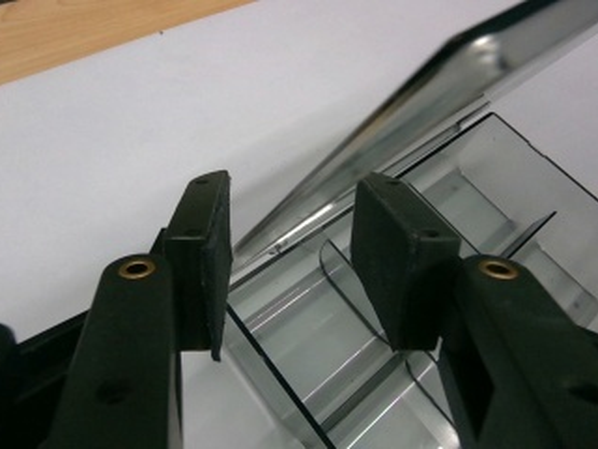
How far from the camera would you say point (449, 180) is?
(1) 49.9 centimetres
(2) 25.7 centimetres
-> (2) 25.7 centimetres
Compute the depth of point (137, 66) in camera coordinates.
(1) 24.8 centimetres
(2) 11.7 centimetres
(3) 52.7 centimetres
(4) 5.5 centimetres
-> (1) 24.8 centimetres
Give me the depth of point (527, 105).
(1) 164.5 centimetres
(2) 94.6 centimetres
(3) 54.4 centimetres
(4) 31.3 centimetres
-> (4) 31.3 centimetres
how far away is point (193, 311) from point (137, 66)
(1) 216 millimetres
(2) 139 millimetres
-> (1) 216 millimetres
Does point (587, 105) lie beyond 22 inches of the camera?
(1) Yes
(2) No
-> (2) No
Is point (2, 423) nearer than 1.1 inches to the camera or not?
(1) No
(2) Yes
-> (1) No
